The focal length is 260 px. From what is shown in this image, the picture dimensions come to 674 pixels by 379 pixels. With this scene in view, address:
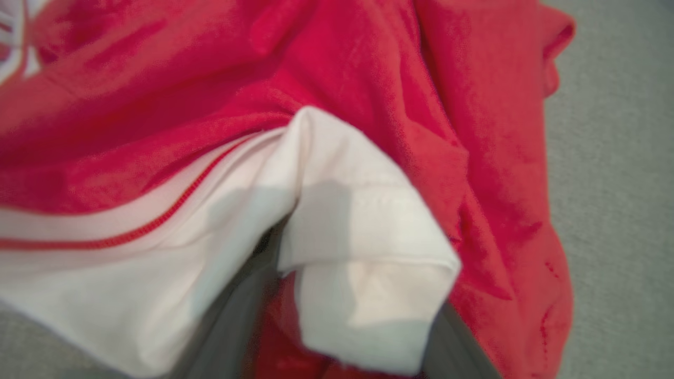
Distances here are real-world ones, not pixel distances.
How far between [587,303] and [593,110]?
9.5 cm

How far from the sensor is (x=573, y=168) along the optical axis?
11.6 centimetres

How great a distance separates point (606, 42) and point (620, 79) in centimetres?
2.5

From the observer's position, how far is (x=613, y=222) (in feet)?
0.379

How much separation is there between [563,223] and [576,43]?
103mm

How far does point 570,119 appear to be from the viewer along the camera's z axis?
0.121 meters

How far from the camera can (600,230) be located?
113mm

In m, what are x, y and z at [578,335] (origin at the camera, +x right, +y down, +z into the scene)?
(0.103, 0.057, 0.104)

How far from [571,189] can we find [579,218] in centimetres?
1.3

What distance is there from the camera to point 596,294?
0.108m

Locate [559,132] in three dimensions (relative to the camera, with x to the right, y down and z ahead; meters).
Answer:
(0.105, -0.032, 0.118)

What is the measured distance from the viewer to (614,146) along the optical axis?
0.123 metres

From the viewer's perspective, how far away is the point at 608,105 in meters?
0.128

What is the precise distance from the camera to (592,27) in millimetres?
140

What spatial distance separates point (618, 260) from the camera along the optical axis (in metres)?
0.113

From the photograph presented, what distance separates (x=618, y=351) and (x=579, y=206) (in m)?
0.067

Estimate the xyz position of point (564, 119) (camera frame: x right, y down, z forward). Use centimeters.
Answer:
(11.0, -4.0, 12.0)

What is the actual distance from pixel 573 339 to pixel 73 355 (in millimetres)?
188
